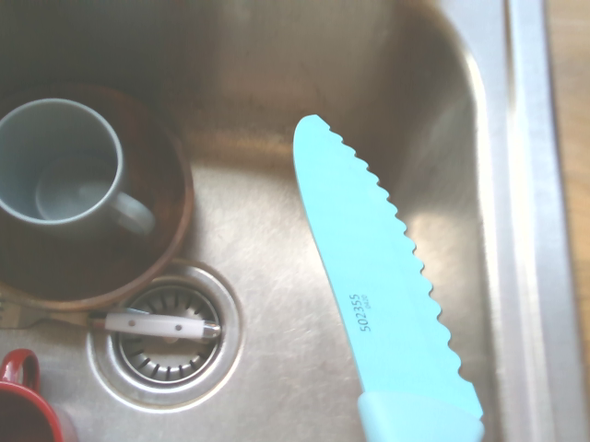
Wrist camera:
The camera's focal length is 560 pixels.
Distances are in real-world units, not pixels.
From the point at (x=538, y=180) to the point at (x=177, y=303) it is 0.288 metres.
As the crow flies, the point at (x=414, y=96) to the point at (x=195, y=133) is 0.197 metres.
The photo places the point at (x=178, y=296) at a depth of 0.453 metres.
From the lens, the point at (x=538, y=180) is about 0.289 metres away.
